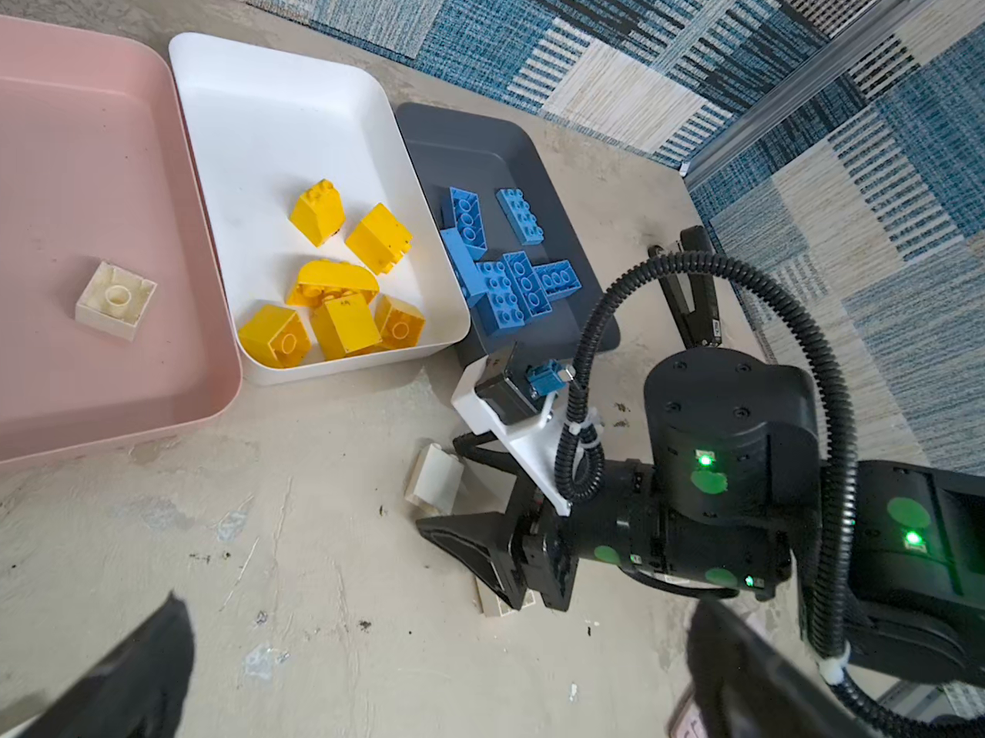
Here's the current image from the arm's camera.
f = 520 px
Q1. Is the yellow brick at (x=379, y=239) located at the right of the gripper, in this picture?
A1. nope

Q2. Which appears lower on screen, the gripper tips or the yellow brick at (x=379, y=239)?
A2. the gripper tips

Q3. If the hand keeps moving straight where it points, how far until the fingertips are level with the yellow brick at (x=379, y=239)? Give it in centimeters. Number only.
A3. 33.9

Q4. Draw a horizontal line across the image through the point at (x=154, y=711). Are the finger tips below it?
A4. nope

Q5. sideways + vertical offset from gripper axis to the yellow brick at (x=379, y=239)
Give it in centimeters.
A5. 4.3 to the left, then 4.1 down

